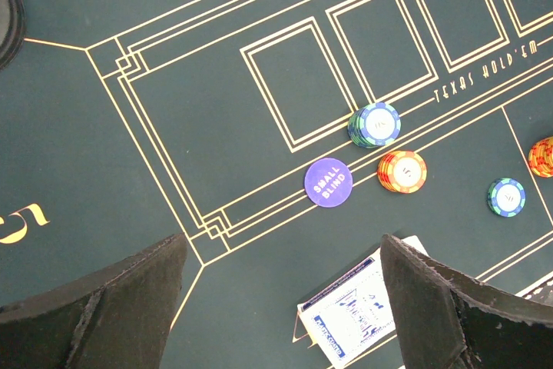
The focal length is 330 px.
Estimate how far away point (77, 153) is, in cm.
28.8
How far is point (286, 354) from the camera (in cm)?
32.0
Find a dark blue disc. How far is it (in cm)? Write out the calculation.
Location: (328, 181)
Endpoints: (328, 157), (328, 207)
Apparent span = 207 - 157 = 50 px
Actual span: about 4.8 cm
Depth = focal length * actual span / apparent span = 330 * 4.8 / 50 = 31.7 cm
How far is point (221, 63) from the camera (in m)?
0.304
